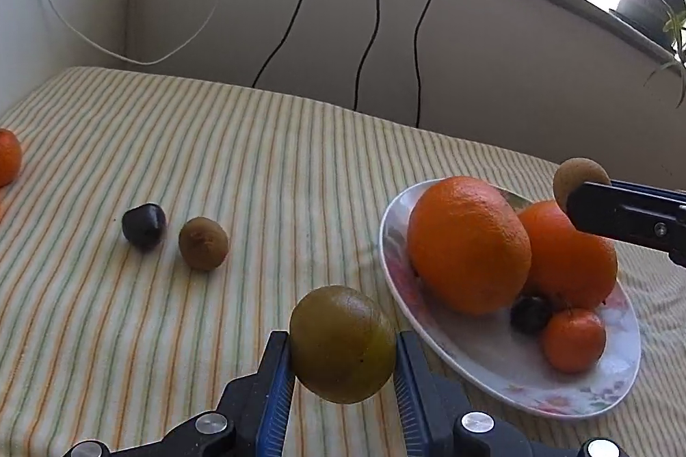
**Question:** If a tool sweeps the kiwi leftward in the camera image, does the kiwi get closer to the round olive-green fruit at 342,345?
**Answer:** no

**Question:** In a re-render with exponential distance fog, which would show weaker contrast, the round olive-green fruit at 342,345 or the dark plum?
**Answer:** the dark plum

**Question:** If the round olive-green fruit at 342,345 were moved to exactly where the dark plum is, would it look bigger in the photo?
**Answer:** no

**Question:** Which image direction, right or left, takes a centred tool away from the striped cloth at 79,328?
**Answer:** right

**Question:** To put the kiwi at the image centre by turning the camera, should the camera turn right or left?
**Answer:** left

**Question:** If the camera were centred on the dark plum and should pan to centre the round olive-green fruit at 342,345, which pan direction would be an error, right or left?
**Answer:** right

